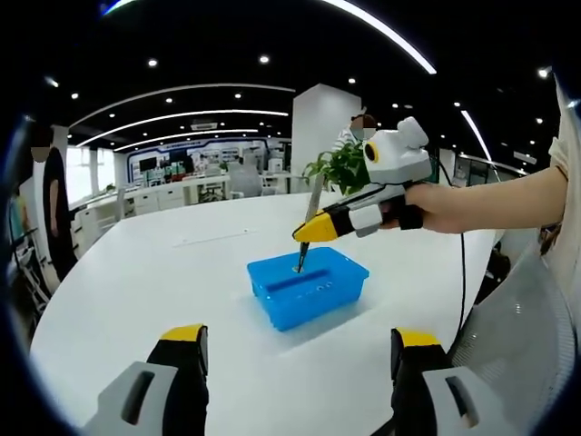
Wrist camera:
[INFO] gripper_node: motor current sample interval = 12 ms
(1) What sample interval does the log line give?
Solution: 12 ms
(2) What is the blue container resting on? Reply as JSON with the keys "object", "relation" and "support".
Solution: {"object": "blue container", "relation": "on", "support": "white table"}
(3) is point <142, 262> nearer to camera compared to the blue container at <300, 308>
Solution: No
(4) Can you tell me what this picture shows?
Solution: A person's arm holds a white, black and yellow gripper device over a blue container on a white table in a large office-like room, with two more yellow-tipped gripper fingers at the bottom of the view.
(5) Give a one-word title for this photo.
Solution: Robotics
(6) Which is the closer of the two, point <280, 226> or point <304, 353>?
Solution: Point <304, 353>
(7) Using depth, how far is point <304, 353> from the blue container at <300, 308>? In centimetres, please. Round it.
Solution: 6 centimeters
